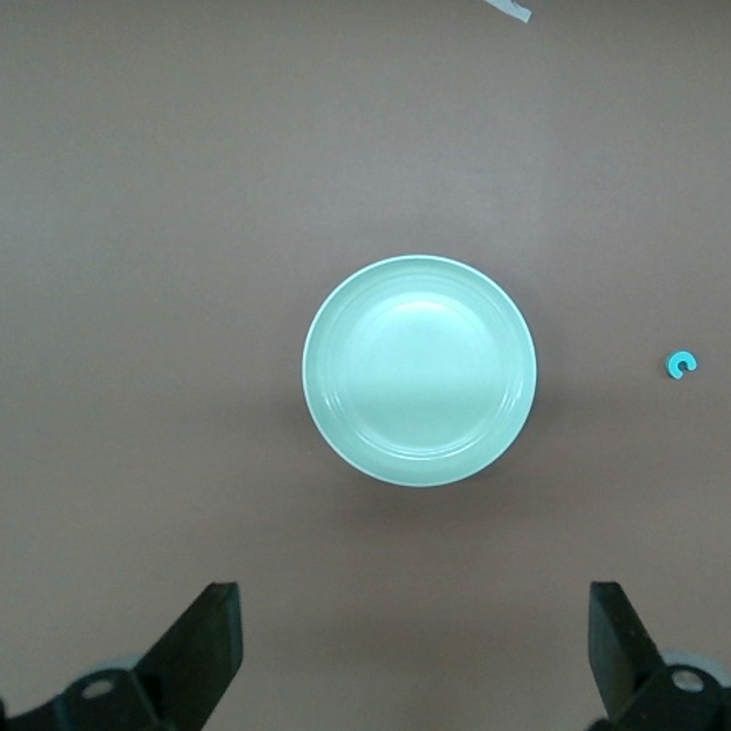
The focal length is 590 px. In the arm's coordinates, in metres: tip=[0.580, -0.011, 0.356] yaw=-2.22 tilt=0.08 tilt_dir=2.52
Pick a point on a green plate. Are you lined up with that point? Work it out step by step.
Green plate: pixel (419, 370)
Spot straight below the gripper: (441, 373)
Error right in the image ≈ -0.019 m
Error up in the image ≈ 0.002 m
Image right, in the arm's axes = (cos(yaw), sin(yaw)) = (cos(-2.22), sin(-2.22)) = (-0.605, -0.797)
Image up, in the arm's axes = (-sin(yaw), cos(yaw)) = (0.797, -0.605)
Move = error right × image right + error up × image up = -0.019 × (-0.605, -0.797) + 0.002 × (0.797, -0.605) = (0.013, 0.014) m
Target = tip + move = (0.580, -0.011) + (0.013, 0.014) = (0.593, 0.003) m
Length of the move = √(0.013² + 0.014²) = 0.019 m
Lined up (within 0.02 m)? 0.019 < 0.02, so yes
